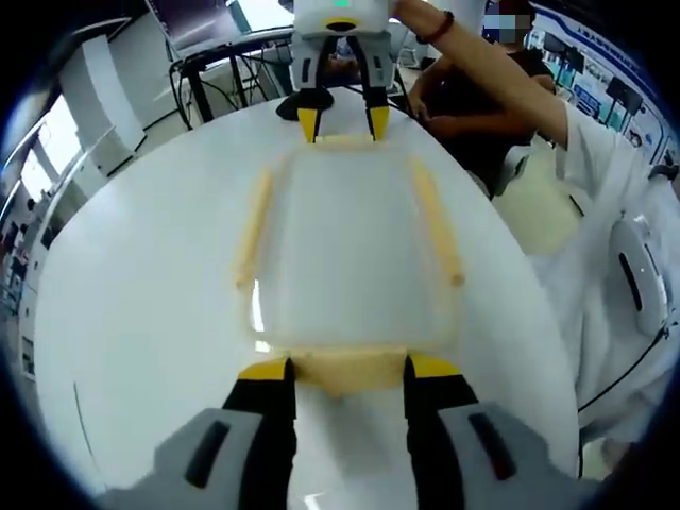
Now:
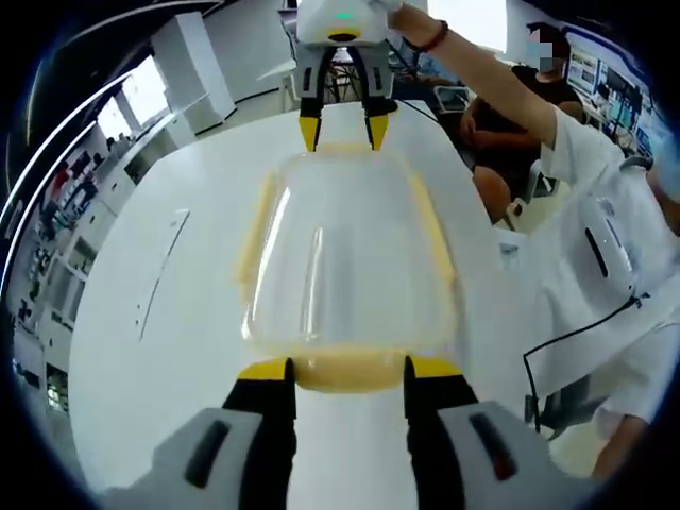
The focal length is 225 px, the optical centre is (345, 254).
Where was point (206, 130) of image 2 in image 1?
[118, 167]
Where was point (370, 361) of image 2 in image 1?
moved
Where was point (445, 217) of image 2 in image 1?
[514, 384]
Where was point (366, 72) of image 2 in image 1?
moved
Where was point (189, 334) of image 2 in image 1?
out of view
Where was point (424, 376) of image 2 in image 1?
on the gripper
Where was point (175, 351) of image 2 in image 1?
out of view
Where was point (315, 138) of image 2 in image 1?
moved
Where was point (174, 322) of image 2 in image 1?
out of view
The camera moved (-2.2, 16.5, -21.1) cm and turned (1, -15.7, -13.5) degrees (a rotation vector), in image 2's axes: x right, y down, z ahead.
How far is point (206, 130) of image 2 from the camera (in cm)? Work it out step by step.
Match in image 1: (118, 167)
Lens distortion: too large to triangulate
Depth ≈ 275.8 cm
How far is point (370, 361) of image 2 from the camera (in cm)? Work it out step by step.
Match in image 1: it moved, so can't triangulate
Depth ≈ 10.9 cm
